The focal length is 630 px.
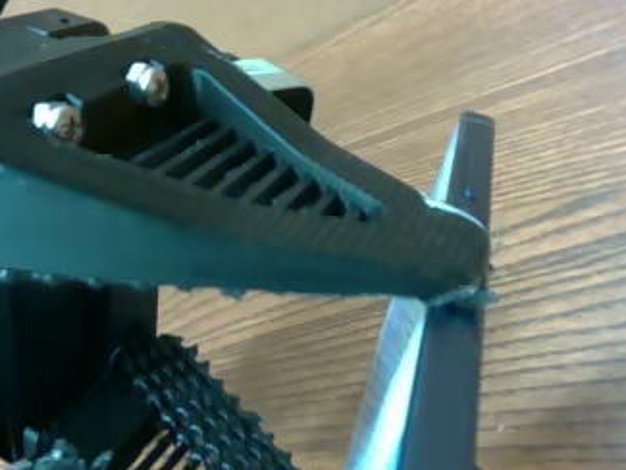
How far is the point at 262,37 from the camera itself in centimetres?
56.8

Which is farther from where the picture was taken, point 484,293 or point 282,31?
point 282,31

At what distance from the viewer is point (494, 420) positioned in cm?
24.3

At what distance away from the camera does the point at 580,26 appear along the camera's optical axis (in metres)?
0.357

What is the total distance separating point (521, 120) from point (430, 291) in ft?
0.915

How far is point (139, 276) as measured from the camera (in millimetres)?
80

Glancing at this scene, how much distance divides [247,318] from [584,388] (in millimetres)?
199

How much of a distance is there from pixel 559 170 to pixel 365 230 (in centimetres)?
24.3

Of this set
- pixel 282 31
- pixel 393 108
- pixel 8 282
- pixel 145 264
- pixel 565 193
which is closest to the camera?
pixel 145 264

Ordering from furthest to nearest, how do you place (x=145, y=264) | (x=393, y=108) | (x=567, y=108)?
(x=393, y=108), (x=567, y=108), (x=145, y=264)

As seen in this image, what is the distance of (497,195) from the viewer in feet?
1.034

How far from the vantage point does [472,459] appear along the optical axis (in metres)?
0.070

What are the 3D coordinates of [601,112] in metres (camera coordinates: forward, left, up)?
(0.308, -0.136, 0.058)

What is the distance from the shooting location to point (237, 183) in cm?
9.4

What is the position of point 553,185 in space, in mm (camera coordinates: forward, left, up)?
(298, -110, 22)

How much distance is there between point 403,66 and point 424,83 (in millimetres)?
38

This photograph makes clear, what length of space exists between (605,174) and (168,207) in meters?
0.254

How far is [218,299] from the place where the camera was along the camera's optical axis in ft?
1.333

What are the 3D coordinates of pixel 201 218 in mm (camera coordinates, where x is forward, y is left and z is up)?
(78, 14, 2)

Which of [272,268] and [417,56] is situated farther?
[417,56]

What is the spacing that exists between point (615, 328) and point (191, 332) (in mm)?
254

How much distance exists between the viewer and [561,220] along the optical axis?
283 millimetres
